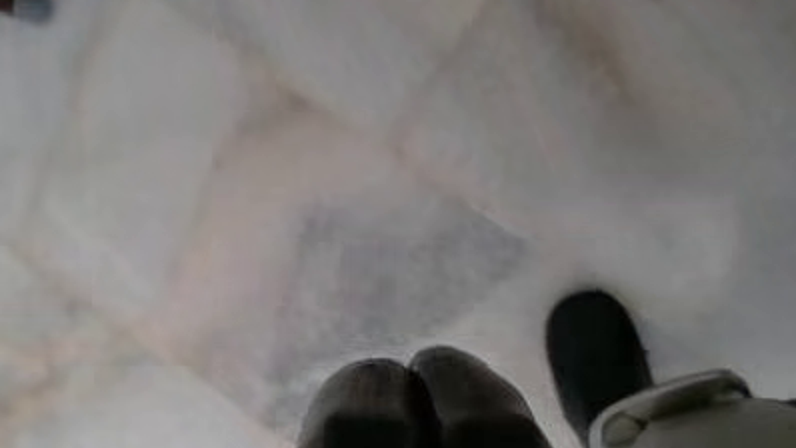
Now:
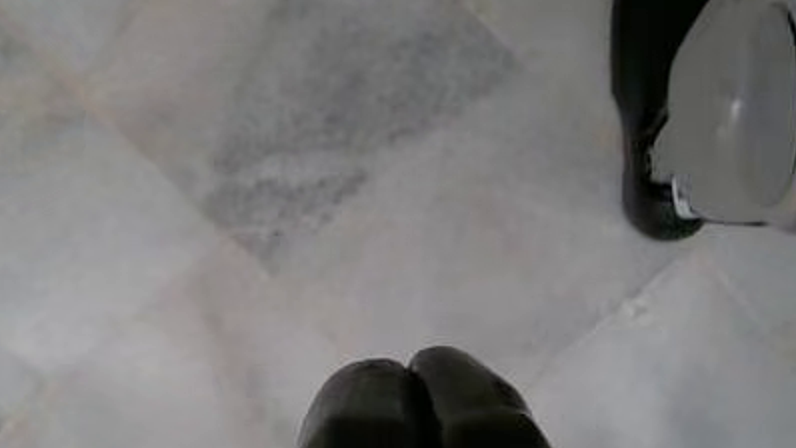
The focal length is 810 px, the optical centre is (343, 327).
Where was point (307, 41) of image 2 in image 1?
[335, 258]
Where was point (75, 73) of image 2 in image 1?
[133, 317]
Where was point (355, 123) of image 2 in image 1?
[389, 321]
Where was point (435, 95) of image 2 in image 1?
[457, 285]
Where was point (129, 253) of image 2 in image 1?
out of view
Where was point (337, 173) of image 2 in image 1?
hidden
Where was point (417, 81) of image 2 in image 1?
[438, 276]
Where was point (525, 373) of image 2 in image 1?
out of view
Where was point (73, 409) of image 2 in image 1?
out of view
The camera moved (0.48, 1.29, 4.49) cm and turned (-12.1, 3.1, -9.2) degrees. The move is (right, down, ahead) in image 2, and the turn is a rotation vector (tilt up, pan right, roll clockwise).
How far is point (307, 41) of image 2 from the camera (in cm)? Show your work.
Same point in image 1: (335, 258)
Lens distortion: small
Without the rotation = (335, 258) rotated by (12.1, -3.1, 9.2) degrees = (316, 76)
Disparity in y = 76 - 41 = 35 px
Pixels from centre = 76 - 327 = -251 px
Depth = (focal length × move down - pixels from centre × move ahead) / disparity = (810 × 1.29 - (-251) × 4.49) / 35 = (1044.9 - (-1126.99)) / 35 = 2171.89 / 35 = 62.1 cm
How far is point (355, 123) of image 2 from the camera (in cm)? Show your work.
Same point in image 1: (389, 321)
Lens distortion: small
Without the rotation = (389, 321) rotated by (12.1, -3.1, 9.2) degrees = (360, 152)
Disparity in y = 152 - 123 = 29 px
Pixels from centre = 152 - 327 = -175 px
Depth = (focal length × move down - pixels from centre × move ahead) / disparity = (810 × 1.29 - (-175) × 4.49) / 29 = (1044.9 - (-785.75)) / 29 = 1830.65 / 29 = 63.1 cm
